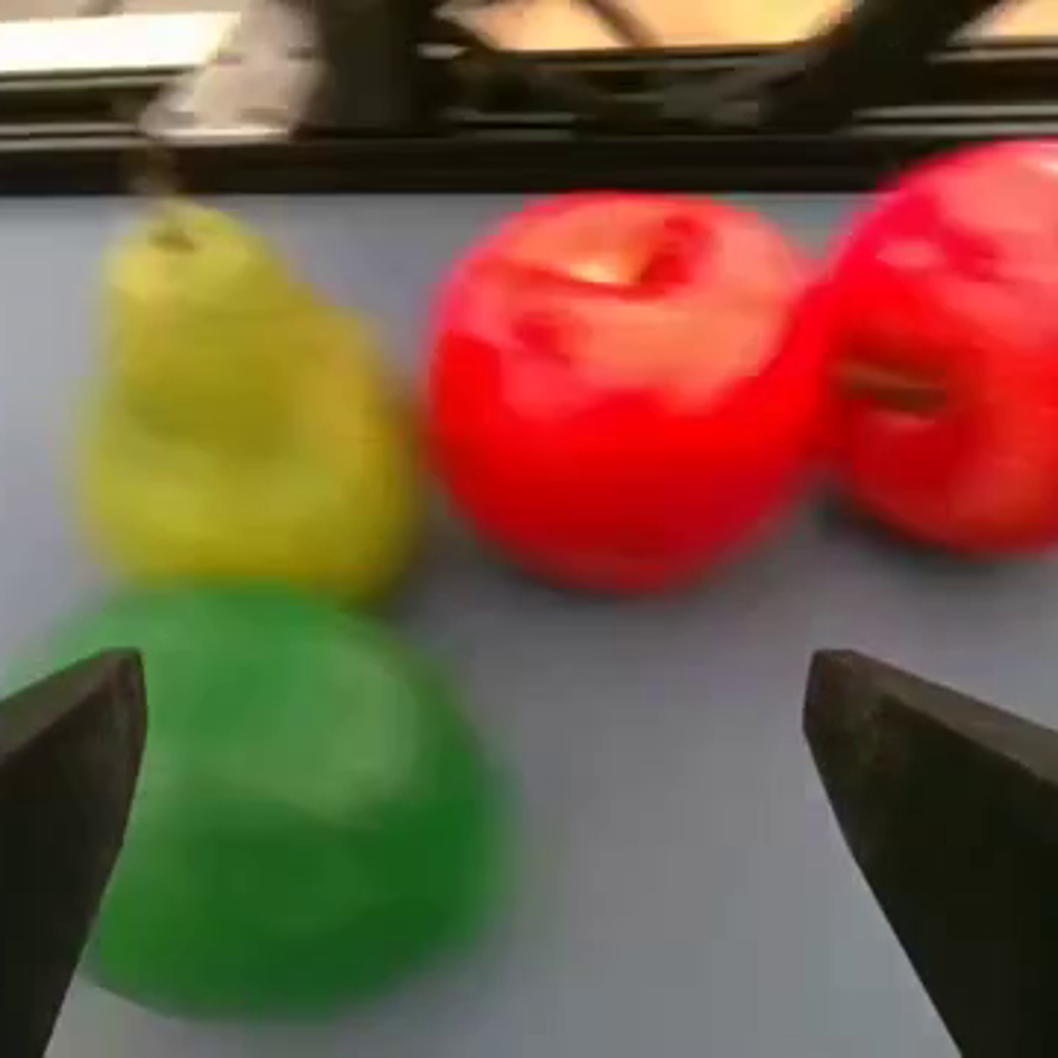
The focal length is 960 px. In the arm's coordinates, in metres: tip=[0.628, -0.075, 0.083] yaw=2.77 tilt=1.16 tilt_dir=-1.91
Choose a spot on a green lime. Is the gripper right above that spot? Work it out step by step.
Green lime: at (312, 853)
Spot straight below the gripper: (486, 883)
Offset right in the image ≈ -0.024 m
Offset up in the image ≈ -0.003 m
Image right, in the arm's axes = (cos(yaw), sin(yaw)) = (cos(2.77), sin(2.77)) = (-0.932, 0.363)
Image up, in the arm's axes = (-sin(yaw), cos(yaw)) = (-0.363, -0.932)
Move = offset right × image right + offset up × image up = -0.024 × (-0.932, 0.363) + (-0.003) × (-0.363, -0.932) = (0.023, -0.006) m
Target = tip + move = (0.628, -0.075) + (0.023, -0.006) = (0.651, -0.081) m
Length of the move = √(0.023² + (-0.006)²) = 0.024 m
Lined up (within 0.02 m)? 0.024 ≥ 0.02, so no
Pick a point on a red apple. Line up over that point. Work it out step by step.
Red apple: at (627, 383)
Spot straight below the gripper: (486, 883)
Offset right in the image ≈ 0.029 m
Offset up in the image ≈ 0.068 m
Image right, in the arm's axes = (cos(yaw), sin(yaw)) = (cos(2.77), sin(2.77)) = (-0.932, 0.363)
Image up, in the arm's axes = (-sin(yaw), cos(yaw)) = (-0.363, -0.932)
Move = offset right × image right + offset up × image up = 0.029 × (-0.932, 0.363) + 0.068 × (-0.363, -0.932) = (-0.052, -0.053) m
Target = tip + move = (0.628, -0.075) + (-0.052, -0.053) = (0.576, -0.128) m
Length of the move = √((-0.052)² + (-0.053)²) = 0.074 m
Already lined up (within 0.02 m)? 0.074 ≥ 0.02, so no
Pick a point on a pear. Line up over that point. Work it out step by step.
Pear: at (242, 480)
Spot straight below the gripper: (486, 883)
Offset right in the image ≈ -0.039 m
Offset up in the image ≈ 0.066 m
Image right, in the arm's axes = (cos(yaw), sin(yaw)) = (cos(2.77), sin(2.77)) = (-0.932, 0.363)
Image up, in the arm's axes = (-sin(yaw), cos(yaw)) = (-0.363, -0.932)
Move = offset right × image right + offset up × image up = -0.039 × (-0.932, 0.363) + 0.066 × (-0.363, -0.932) = (0.012, -0.076) m
Target = tip + move = (0.628, -0.075) + (0.012, -0.076) = (0.640, -0.151) m
Length of the move = √(0.012² + (-0.076)²) = 0.077 m
Already lined up (within 0.02 m)? 0.077 ≥ 0.02, so no
